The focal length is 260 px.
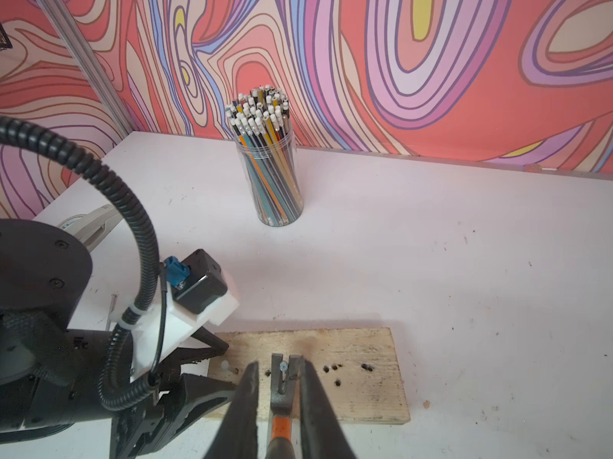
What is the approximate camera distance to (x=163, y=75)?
1.910 ft

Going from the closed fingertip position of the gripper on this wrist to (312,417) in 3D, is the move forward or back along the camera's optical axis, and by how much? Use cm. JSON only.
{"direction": "back", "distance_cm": 2.6}

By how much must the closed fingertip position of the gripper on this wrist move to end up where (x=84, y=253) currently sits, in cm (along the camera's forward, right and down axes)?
(5.1, -12.8, -3.7)

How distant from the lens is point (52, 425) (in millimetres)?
159

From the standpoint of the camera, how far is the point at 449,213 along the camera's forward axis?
0.43 m

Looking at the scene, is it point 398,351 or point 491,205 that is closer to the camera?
point 398,351

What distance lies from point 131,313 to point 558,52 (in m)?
0.58

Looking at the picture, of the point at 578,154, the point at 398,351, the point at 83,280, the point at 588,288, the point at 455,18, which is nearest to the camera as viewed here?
the point at 83,280

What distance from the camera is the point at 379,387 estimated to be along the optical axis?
0.26 meters

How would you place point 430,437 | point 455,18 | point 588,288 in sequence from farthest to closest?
point 455,18, point 588,288, point 430,437

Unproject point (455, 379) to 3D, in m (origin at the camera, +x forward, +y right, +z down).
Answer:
(0.292, 0.157, 0.149)

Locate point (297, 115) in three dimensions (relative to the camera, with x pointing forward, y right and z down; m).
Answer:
(0.562, -0.024, -0.232)

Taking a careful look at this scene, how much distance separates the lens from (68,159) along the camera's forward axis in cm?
8.4

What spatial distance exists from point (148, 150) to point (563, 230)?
83.3 cm

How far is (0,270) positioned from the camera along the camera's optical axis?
0.364ft

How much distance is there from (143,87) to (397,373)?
780mm

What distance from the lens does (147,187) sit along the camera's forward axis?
54.1cm

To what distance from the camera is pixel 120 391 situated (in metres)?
0.16

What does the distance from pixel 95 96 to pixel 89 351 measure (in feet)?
2.38

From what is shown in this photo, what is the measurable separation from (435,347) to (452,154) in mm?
360

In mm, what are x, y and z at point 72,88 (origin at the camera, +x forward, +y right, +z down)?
(571, -569, -321)

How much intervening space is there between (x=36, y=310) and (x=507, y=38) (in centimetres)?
57.4

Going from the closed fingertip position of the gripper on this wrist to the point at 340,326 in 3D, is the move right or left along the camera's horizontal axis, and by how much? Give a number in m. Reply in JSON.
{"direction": "right", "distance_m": 0.049}

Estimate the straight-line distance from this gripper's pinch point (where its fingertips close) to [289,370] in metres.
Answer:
0.18

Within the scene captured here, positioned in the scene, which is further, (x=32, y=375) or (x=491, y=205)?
(x=491, y=205)

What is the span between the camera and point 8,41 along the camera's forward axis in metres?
0.38

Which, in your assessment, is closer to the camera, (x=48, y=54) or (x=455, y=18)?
(x=455, y=18)
